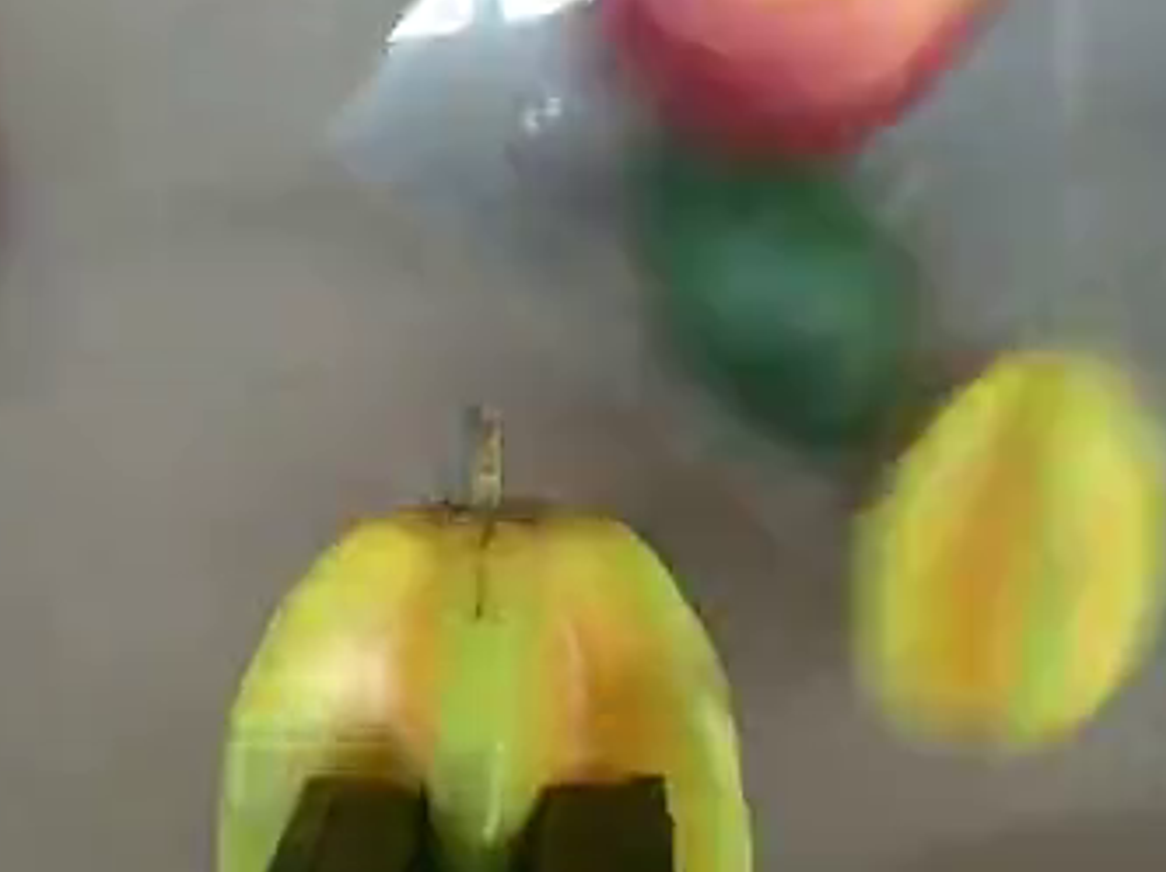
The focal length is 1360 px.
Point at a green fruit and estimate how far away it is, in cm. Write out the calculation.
Location: (782, 292)
Edge pixels: (653, 286), (913, 323)
Size in the image = √((913 - 653)² + (323 - 286)²) = 263 px
Physical size ≈ 6.3 cm
Distance = focal length · physical size / size in the image = 1360 · 6.3 / 263 = 32.6 cm
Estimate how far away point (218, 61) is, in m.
0.38
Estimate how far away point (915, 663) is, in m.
0.34
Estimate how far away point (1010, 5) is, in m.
0.37
